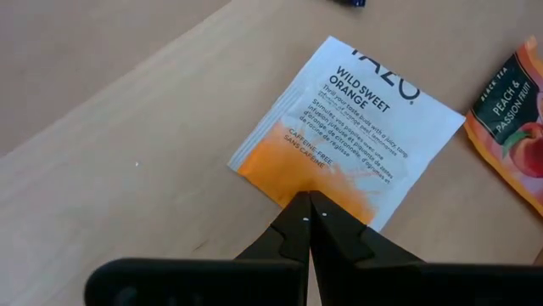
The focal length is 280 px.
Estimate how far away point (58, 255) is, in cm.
9.3
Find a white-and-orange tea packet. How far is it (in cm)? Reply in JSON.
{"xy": [348, 127], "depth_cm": 10.9}
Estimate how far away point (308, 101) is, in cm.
11.0
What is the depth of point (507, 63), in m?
0.135
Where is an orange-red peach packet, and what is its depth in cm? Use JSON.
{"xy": [513, 127], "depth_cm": 13.1}
